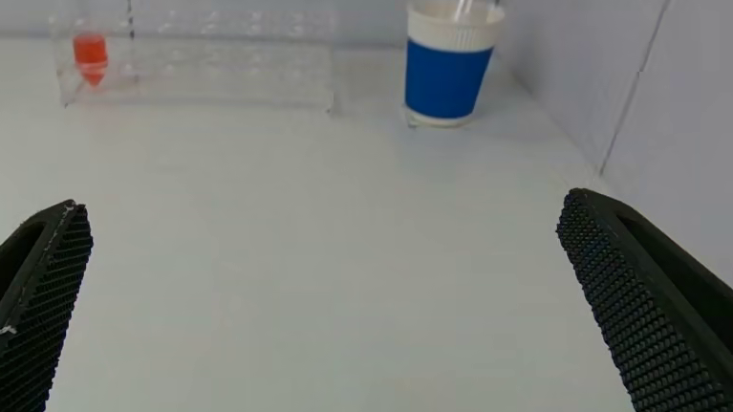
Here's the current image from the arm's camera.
Distance of point (467, 275) from the lens? Answer in cm.
Answer:
~37.5 centimeters
Point (494, 209) or point (120, 318): which one is nearer the camera?
Answer:
point (120, 318)
quick q: point (287, 400) under 48 centimeters from the cam? Yes or no?
Answer:
yes
the depth at point (266, 128)? Answer in cm.
Answer:
~50.8 centimeters
